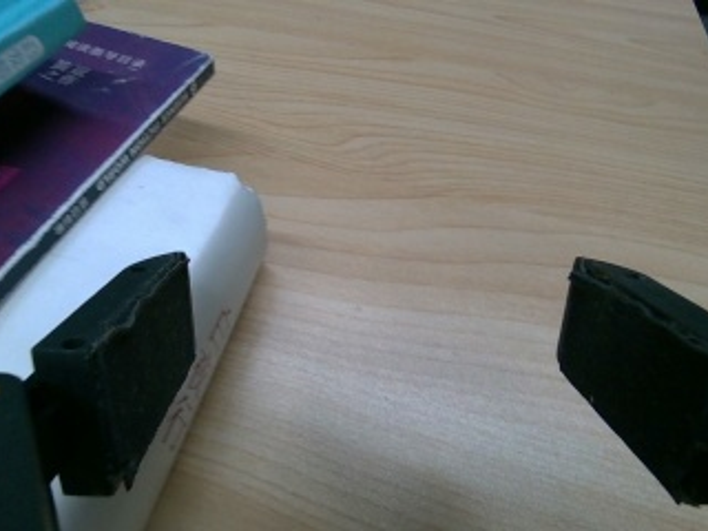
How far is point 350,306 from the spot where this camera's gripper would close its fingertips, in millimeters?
46

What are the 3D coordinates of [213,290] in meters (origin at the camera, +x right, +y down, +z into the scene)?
(-0.036, 0.007, 0.123)

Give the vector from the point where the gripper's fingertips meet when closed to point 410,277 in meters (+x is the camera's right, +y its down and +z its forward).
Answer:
(0.015, -0.004, 0.054)

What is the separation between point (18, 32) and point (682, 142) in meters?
0.26

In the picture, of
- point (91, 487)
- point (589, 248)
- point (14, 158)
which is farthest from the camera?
point (589, 248)

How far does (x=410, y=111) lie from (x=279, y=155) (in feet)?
0.22

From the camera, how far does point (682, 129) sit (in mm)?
231

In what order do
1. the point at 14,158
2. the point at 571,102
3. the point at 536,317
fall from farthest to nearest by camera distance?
the point at 571,102, the point at 536,317, the point at 14,158

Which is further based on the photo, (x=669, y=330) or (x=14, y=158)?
(x=14, y=158)

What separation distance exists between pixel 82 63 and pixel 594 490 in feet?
0.65

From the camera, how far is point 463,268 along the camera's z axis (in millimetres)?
171

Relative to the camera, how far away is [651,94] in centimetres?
24.7

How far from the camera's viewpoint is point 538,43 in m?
0.27

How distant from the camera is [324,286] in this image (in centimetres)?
16.2

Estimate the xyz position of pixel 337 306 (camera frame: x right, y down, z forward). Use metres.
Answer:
(-0.006, 0.013, 0.157)

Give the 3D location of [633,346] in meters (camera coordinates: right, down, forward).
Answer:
(0.045, 0.013, 0.078)

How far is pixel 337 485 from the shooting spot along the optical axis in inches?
4.90

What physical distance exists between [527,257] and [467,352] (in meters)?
0.05

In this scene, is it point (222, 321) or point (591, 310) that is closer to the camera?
point (591, 310)

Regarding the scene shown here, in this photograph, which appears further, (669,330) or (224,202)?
(224,202)

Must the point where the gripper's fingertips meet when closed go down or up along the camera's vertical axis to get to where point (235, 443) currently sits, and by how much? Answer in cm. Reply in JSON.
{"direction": "down", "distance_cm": 4.0}

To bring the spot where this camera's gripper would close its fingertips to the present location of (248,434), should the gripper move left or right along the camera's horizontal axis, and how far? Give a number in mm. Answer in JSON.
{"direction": "left", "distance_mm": 33}

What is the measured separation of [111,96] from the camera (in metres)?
0.14

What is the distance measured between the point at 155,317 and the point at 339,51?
212mm

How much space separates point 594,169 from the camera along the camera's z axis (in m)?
0.21

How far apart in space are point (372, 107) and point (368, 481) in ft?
0.54

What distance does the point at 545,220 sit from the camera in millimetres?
188
